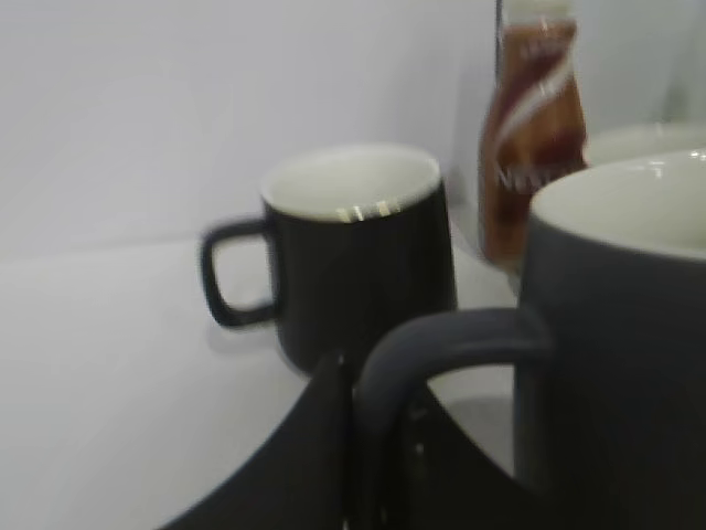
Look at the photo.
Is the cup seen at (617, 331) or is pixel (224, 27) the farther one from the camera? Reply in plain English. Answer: Given the cup seen at (617, 331) and pixel (224, 27), the farther one from the lens is pixel (224, 27).
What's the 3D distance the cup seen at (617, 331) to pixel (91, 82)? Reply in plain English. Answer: The real-world distance between the cup seen at (617, 331) and pixel (91, 82) is approximately 36.2 centimetres.
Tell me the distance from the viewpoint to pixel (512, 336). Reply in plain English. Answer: Pixel (512, 336) is at a depth of 8.6 centimetres.
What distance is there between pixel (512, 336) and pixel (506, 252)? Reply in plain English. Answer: Between pixel (512, 336) and pixel (506, 252), the distance is 23.3 centimetres.
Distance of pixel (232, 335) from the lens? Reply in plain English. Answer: Relative to the camera, pixel (232, 335) sits at a depth of 28.7 centimetres.
